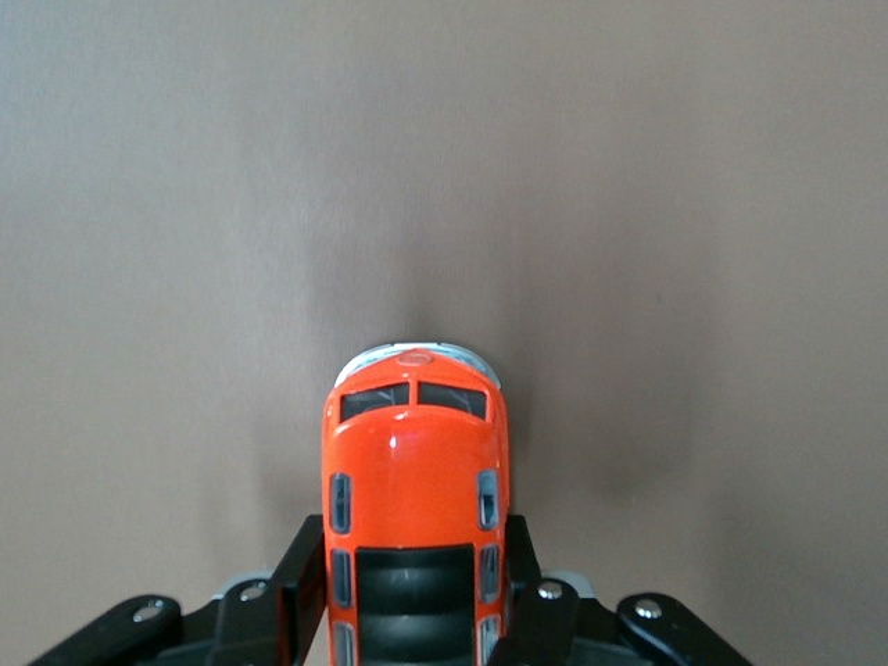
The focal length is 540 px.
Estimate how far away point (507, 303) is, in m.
0.17
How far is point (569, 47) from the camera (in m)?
0.16
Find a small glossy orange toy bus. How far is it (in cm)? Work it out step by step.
Pixel: (414, 461)
Endpoints: (323, 504), (508, 504)
Size in the image = 508 - 323 = 185 px
Actual size ≈ 4.3 cm
Distance from the camera = focal length · actual size / size in the image = 540 · 4.3 / 185 = 12.6 cm
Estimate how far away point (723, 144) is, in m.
0.17
